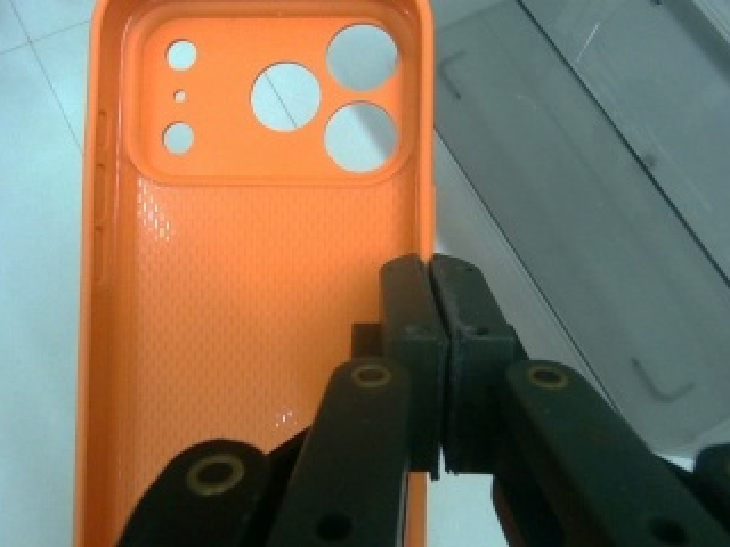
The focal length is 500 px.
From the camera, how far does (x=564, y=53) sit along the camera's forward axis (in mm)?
247

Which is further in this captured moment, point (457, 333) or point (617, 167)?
point (617, 167)

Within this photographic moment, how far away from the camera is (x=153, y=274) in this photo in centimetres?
10.1

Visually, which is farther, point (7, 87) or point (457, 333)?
point (7, 87)

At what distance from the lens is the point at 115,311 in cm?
9.9

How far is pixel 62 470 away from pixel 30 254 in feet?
0.301

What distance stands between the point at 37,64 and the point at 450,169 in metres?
0.203

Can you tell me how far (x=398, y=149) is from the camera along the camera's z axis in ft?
0.325

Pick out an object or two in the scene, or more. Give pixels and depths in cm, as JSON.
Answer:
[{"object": "case", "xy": [240, 283], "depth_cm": 10.0}]

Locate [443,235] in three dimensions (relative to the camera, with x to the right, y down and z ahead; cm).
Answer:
(3.6, -1.7, 22.4)

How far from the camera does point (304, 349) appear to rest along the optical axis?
99mm

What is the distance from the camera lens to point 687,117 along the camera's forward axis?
240mm

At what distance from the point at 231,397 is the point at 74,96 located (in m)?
0.206

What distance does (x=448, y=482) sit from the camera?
0.198 m

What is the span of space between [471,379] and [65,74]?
0.840 feet

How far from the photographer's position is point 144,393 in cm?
10.0

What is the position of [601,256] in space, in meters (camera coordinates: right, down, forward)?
(0.107, -0.008, 0.220)

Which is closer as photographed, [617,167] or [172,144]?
[172,144]
